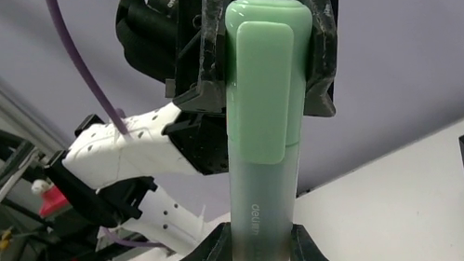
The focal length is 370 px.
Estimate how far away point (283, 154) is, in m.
0.12
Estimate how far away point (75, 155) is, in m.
0.40
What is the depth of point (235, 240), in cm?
13.7
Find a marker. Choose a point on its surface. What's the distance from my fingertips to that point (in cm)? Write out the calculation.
Where the fingertips would meet: at (261, 231), depth ≈ 14.9 cm
Marker: at (269, 29), depth ≈ 9.2 cm
Ahead = object depth − fingertip depth = 9.2 − 14.9 = -5.7 cm
Right of the fingertips ≈ 0.4 cm
Down from the fingertips ≈ -5.8 cm
Straight-line distance = √(ahead² + right² + down²) = √((-5.7)² + 0.4² + (-5.8)²) = 8.1 cm
